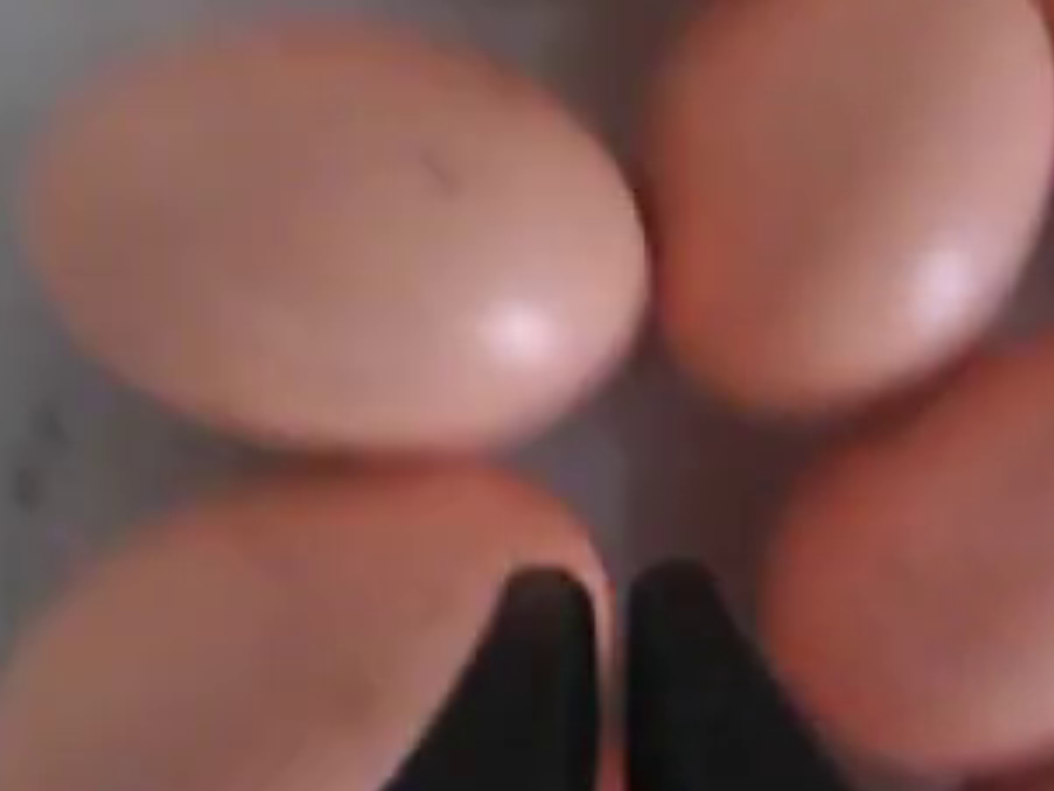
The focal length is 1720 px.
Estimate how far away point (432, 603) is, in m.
0.151
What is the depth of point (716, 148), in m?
0.170
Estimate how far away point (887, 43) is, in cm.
16.7
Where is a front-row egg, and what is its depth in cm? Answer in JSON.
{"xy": [849, 127], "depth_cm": 16.7}
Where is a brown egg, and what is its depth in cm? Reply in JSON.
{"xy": [330, 232], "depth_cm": 14.6}
